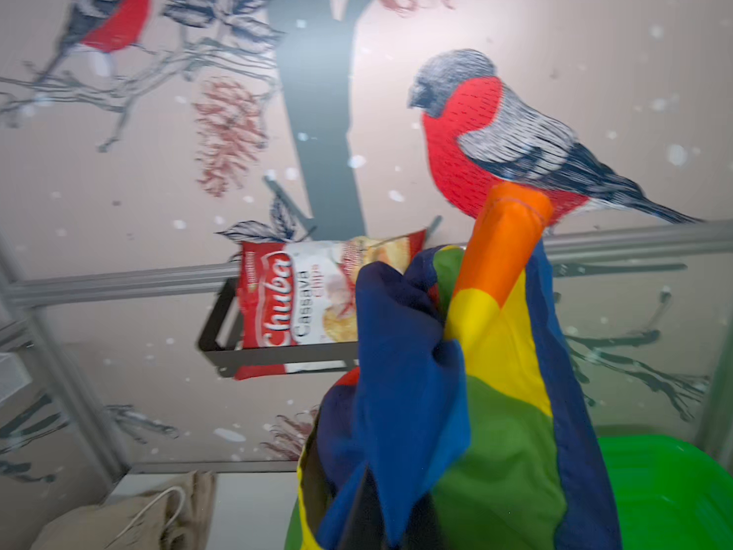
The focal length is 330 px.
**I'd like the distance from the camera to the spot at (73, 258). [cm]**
The picture puts the spot at (73, 258) at a depth of 61.8 cm.

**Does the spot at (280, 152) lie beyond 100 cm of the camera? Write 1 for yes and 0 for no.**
0

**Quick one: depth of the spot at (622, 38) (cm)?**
Measured from the camera, the spot at (622, 38) is 38.0 cm away.

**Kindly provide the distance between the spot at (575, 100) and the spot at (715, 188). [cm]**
The distance separating the spot at (575, 100) and the spot at (715, 188) is roughly 23.2 cm.

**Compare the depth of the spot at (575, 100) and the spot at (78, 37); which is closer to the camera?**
Comparing the spot at (575, 100) with the spot at (78, 37), the nearer to the camera is the spot at (575, 100).

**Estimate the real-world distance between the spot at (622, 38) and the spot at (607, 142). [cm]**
The straight-line distance between the spot at (622, 38) and the spot at (607, 142) is 11.6 cm.

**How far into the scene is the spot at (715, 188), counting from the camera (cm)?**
The distance between the camera and the spot at (715, 188) comes out to 42.0 cm.

